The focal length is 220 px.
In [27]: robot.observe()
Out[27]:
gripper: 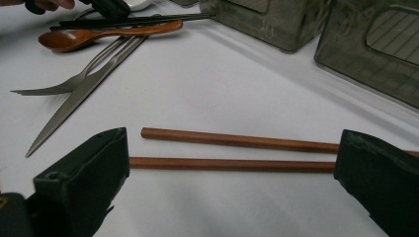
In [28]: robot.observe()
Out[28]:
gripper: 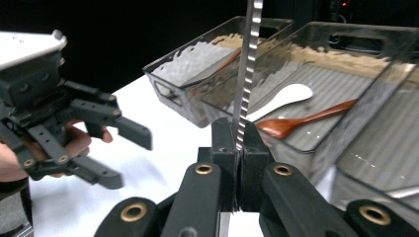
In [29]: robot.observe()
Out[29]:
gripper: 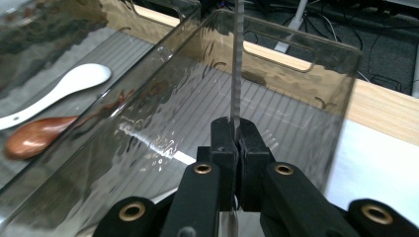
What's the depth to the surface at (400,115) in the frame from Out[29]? about 26 cm
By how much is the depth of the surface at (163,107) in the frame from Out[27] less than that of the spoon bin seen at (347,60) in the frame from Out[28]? 17 cm
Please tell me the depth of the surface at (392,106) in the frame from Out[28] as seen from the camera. about 28 cm
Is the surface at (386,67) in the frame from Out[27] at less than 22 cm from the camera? yes
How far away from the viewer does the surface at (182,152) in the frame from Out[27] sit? about 16 cm
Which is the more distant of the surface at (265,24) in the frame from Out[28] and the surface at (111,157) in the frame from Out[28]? the surface at (265,24) in the frame from Out[28]
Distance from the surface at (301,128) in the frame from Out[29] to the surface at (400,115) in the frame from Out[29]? about 14 cm
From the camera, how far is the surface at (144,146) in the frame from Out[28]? about 21 cm
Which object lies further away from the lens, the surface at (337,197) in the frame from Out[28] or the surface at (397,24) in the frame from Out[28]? the surface at (397,24) in the frame from Out[28]
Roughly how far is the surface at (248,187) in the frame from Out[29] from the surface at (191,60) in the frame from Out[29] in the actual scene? about 19 cm
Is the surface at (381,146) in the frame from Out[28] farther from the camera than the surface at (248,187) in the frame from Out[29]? yes
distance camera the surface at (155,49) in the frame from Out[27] about 25 cm
